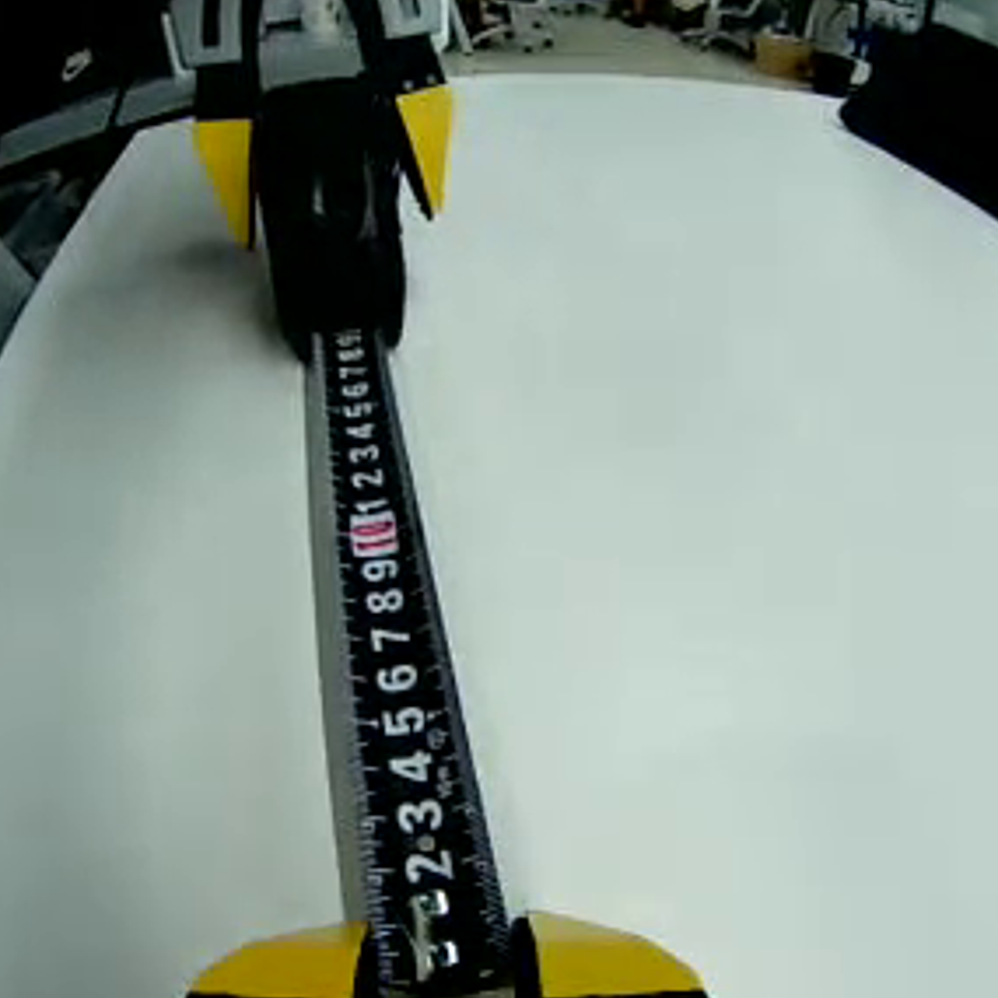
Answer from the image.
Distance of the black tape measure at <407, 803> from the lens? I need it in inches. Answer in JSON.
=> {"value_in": 5.3}
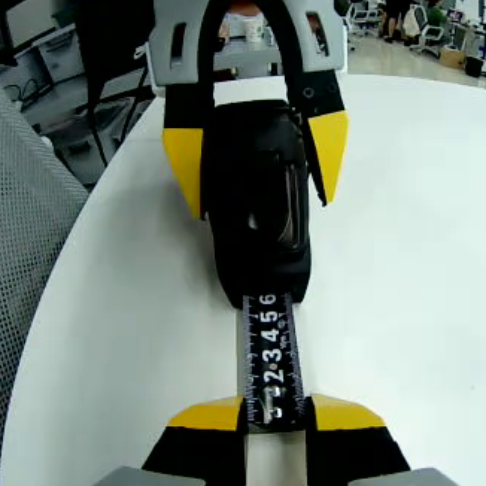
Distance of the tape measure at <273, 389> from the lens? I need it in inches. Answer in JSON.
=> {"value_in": 4.7}
